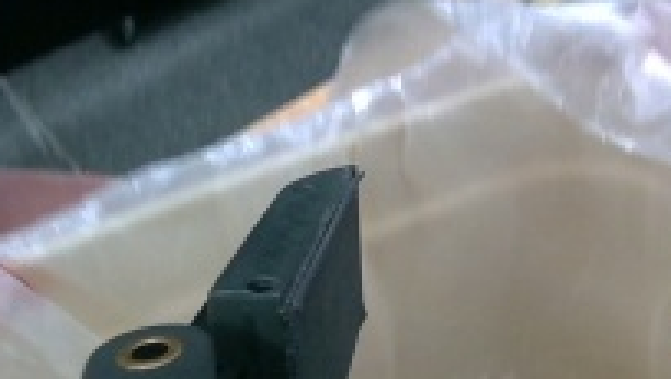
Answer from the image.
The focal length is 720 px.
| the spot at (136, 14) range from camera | 1.57 m. |
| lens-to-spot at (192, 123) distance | 1.42 m. |
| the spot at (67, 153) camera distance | 1.42 m. |
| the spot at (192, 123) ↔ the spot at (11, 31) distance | 0.36 m. |
